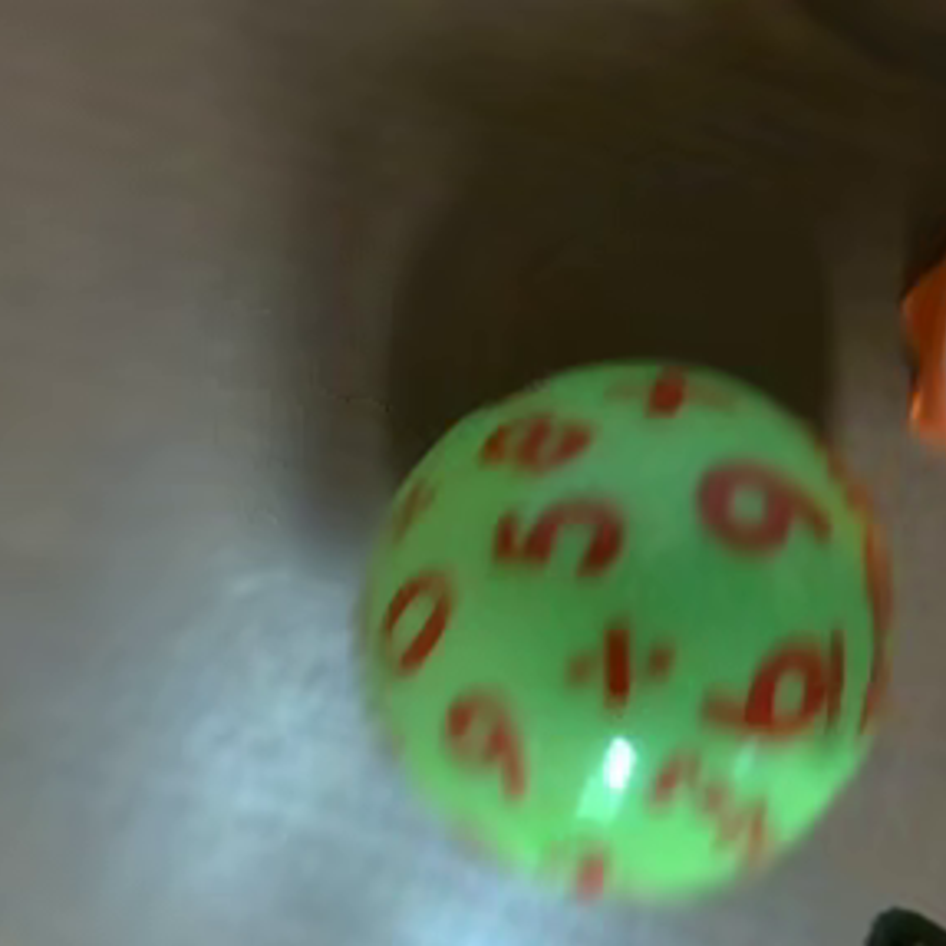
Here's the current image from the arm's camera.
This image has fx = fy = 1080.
Operator: Tell me how wide the green ball is.
A: 0.033 meters
B: 0.057 meters
C: 0.099 meters
Robot: B: 0.057 meters
Operator: Camera distance of the green ball?
A: 0.105 meters
B: 0.060 meters
C: 0.185 meters
D: 0.034 meters
Robot: A: 0.105 meters
